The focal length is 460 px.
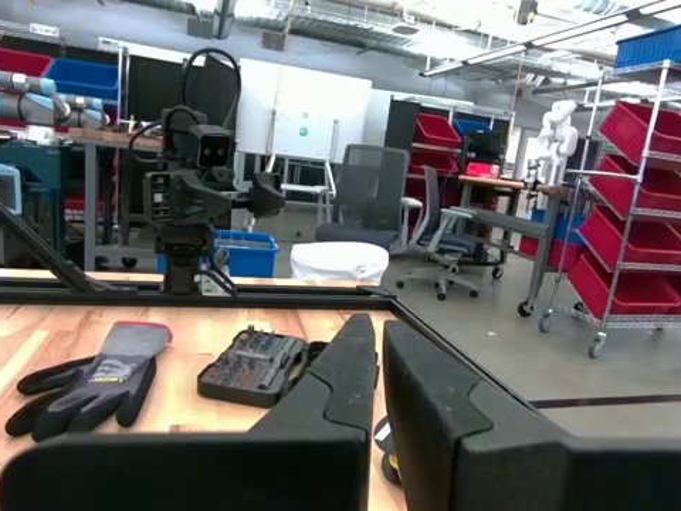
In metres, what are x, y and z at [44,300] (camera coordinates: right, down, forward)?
(-0.437, 0.066, 0.668)

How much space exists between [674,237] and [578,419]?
64.86 inches

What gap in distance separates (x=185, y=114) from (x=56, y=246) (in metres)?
2.157

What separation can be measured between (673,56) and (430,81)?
3148 mm

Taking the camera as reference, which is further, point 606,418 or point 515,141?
point 515,141

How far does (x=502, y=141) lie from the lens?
14.902 feet

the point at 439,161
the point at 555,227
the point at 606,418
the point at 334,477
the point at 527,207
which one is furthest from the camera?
the point at 439,161

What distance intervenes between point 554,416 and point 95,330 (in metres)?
2.084

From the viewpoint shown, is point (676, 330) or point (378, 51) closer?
point (676, 330)

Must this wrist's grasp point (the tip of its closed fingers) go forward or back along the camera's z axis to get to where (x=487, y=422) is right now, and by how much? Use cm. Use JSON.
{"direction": "back", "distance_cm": 4.8}

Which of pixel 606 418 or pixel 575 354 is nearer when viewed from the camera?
pixel 606 418

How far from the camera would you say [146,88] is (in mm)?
3479

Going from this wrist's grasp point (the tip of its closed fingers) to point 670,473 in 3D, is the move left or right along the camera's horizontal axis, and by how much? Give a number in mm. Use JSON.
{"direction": "right", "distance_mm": 17}

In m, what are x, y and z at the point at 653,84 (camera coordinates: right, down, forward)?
(1.987, -1.087, 2.929)

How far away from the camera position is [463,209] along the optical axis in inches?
155.38

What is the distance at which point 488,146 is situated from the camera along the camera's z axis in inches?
177.48

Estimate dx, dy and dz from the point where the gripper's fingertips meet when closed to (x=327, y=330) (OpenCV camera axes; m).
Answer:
(-0.031, 0.095, 0.598)

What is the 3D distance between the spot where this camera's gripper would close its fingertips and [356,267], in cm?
180.3

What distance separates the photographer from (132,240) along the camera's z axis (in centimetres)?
287.7

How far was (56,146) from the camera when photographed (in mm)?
2196

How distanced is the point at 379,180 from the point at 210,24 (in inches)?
126.85

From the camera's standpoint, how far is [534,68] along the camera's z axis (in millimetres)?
5354

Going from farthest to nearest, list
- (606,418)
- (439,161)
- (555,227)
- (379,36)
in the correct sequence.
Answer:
(379,36), (439,161), (555,227), (606,418)

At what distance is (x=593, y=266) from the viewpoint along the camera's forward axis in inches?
120.31

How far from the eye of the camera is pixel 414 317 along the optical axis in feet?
2.538

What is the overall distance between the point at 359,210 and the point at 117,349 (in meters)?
2.833

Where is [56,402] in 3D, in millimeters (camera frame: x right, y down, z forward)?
(-255, 132, 404)
